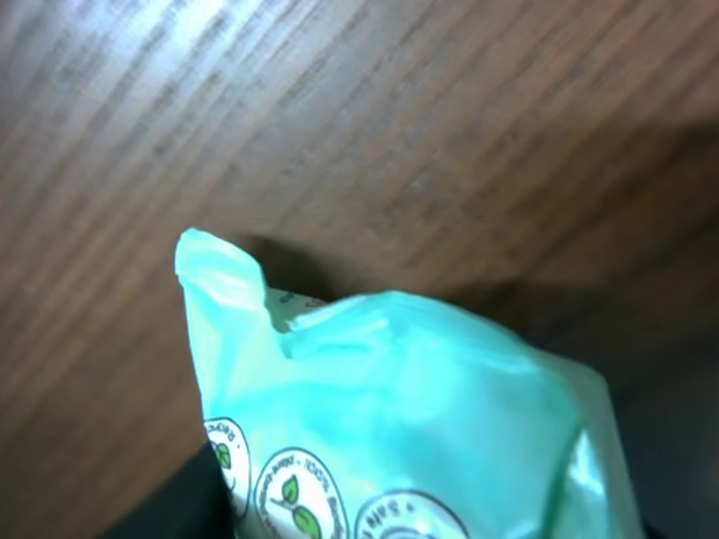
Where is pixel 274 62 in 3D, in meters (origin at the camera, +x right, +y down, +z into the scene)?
(-0.014, -0.035, 0.082)

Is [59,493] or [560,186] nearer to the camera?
[560,186]

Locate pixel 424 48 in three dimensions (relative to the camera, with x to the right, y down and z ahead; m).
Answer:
(0.011, -0.036, 0.079)

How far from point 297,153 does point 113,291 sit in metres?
0.048

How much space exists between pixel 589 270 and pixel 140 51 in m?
0.088

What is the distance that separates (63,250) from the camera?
9.6cm

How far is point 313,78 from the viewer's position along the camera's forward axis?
0.082 m

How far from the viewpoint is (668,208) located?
3.28 inches

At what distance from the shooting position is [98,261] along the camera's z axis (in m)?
0.096

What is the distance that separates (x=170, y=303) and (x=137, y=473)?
0.046 m

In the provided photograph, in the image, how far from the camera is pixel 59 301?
100 mm

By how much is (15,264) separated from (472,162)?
0.093 m

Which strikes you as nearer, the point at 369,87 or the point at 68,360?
the point at 369,87

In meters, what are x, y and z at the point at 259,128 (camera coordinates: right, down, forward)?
(-0.018, -0.025, 0.085)

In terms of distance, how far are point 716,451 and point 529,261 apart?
0.181ft

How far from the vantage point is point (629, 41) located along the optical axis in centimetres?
7.6

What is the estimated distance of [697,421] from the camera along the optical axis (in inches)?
3.75

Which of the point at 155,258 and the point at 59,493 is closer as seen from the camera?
the point at 155,258

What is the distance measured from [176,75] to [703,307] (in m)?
0.102

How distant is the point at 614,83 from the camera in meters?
0.078

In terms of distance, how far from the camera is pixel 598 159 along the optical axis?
8.2cm
